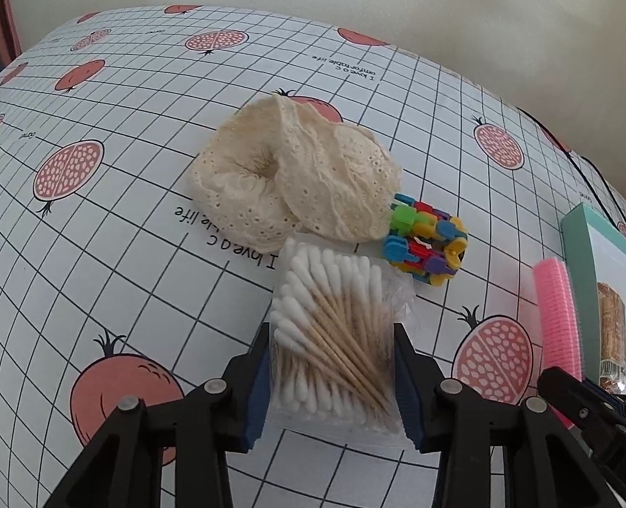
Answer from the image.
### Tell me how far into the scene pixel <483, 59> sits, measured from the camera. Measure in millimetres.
Roughly 308 millimetres from the viewpoint.

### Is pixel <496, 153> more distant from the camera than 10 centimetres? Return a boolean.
True

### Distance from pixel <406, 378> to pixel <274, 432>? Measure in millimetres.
My estimate is 70 millimetres.

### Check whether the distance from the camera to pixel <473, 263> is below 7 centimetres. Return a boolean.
False

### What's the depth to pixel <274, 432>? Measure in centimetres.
I'd say 11.6 centimetres.

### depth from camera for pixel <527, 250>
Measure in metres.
0.183 metres, roughly.

